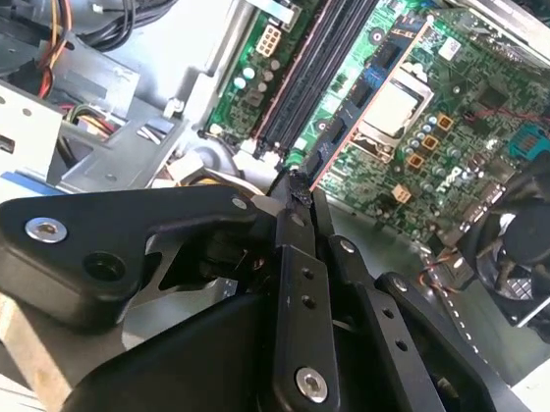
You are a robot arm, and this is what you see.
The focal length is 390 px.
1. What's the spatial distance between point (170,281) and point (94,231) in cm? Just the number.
3.0
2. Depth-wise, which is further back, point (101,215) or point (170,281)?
point (170,281)
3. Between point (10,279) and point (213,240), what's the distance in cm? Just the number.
4.8
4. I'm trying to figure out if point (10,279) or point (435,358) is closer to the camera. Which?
point (10,279)
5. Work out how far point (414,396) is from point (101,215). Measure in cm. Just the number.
7.0
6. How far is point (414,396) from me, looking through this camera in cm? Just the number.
6.7
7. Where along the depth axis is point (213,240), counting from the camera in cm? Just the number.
10.5
